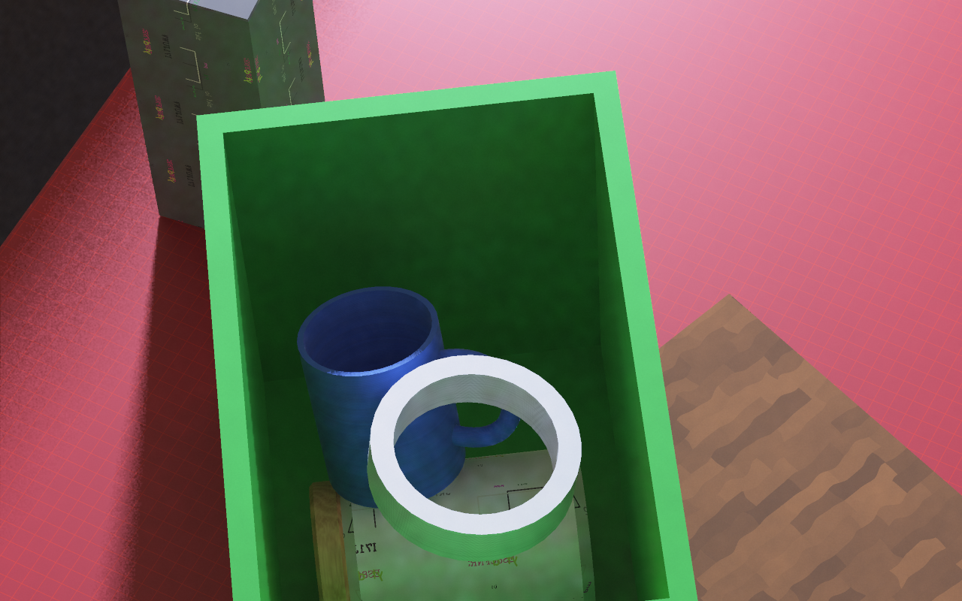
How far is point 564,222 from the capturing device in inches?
73.75

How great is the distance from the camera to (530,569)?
1.81m

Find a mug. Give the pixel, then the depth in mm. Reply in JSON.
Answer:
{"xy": [362, 372], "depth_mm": 1761}

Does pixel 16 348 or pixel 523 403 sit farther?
pixel 16 348

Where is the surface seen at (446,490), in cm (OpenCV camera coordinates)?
(-1.7, 9.2, 181.9)

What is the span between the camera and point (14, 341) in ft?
6.52

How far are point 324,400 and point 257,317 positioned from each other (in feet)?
0.47

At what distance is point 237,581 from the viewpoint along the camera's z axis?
164.6cm

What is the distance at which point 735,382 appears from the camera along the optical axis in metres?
1.96

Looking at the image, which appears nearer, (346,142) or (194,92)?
(346,142)

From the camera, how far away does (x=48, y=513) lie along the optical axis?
1928mm

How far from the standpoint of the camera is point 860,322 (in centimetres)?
197.2

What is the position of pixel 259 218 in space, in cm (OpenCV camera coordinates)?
(-10.8, -4.0, 184.4)

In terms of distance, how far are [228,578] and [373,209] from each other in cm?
20.6

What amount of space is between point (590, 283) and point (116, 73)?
0.68 metres

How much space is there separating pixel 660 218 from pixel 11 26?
0.52m

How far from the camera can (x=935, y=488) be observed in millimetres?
1914
